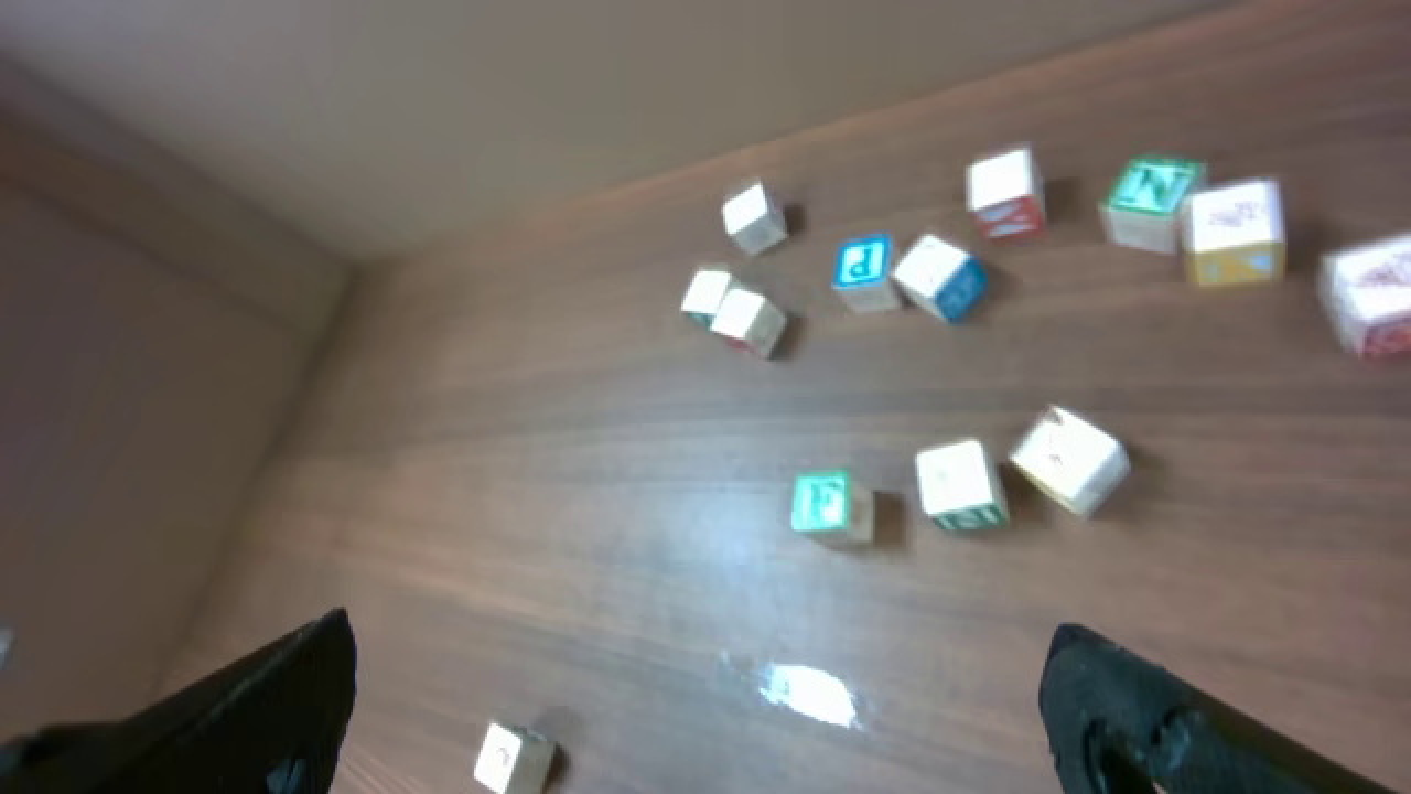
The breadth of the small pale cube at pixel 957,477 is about 3.3 cm.
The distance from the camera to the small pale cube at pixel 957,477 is 31.2 cm.
